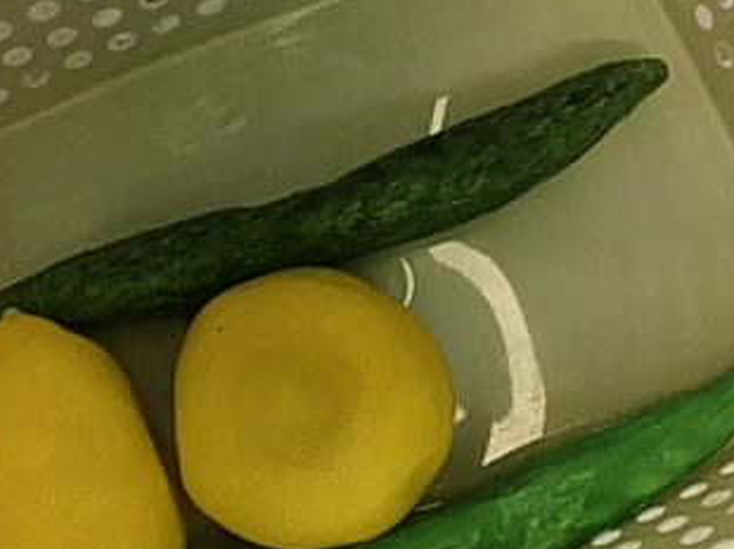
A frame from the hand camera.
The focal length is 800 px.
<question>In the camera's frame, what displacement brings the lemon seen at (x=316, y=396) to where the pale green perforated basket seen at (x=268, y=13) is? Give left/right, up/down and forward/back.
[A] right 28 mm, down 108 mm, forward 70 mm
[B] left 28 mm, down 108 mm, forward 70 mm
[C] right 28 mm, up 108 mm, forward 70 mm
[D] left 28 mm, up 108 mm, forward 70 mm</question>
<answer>D</answer>
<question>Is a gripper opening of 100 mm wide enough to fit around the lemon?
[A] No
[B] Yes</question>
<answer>B</answer>
